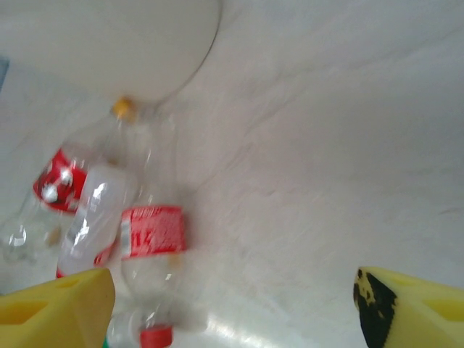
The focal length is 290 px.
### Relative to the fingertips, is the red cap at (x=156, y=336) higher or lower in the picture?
lower

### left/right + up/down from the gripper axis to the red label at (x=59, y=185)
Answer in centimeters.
20.2 cm left and 8.5 cm down

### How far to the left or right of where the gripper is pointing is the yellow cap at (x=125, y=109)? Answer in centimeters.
12.5 cm left

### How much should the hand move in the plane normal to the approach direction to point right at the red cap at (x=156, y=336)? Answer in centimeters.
6.7 cm left and 17.2 cm down

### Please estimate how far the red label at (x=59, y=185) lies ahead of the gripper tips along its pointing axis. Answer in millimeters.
224 mm

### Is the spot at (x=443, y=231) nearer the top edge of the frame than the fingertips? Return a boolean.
true

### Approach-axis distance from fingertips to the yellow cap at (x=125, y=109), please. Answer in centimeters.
26.7 cm

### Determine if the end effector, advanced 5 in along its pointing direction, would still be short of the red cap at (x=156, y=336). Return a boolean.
false

